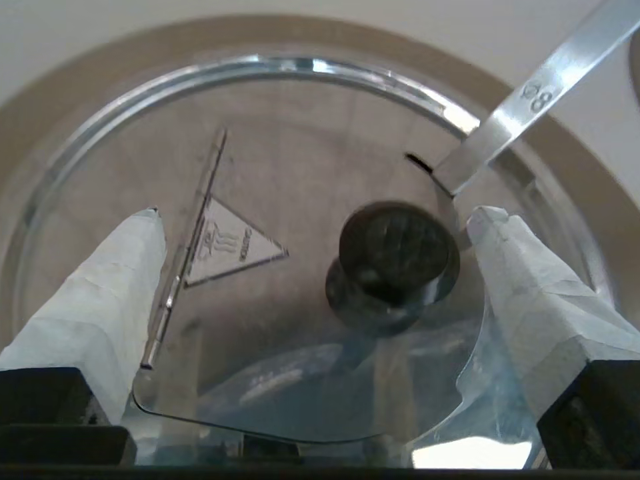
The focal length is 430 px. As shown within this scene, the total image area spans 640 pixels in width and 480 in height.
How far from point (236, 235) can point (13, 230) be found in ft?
0.294

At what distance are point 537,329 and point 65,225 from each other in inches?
6.84

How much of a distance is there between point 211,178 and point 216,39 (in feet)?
0.297

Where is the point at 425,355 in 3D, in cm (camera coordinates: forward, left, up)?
(17.1, -4.0, -4.5)

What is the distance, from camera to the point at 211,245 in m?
0.180

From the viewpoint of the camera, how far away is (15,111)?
194 millimetres

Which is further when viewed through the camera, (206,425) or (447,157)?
(447,157)

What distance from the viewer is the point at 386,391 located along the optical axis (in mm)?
164

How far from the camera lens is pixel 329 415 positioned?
0.157 m

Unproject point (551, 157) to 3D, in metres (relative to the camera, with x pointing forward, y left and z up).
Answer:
(0.227, -0.115, 0.041)

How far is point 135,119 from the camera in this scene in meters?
0.203

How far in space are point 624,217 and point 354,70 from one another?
0.488ft

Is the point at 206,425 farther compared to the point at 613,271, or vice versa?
the point at 613,271

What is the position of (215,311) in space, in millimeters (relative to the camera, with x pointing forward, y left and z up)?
(168, 41, -28)

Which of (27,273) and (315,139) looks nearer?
(27,273)

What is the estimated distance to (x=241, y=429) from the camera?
15.0cm

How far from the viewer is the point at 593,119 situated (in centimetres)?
25.1

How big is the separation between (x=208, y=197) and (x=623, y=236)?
19.0cm

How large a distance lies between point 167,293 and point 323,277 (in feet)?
0.209

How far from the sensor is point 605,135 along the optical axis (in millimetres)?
247

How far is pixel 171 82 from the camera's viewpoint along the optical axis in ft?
0.698
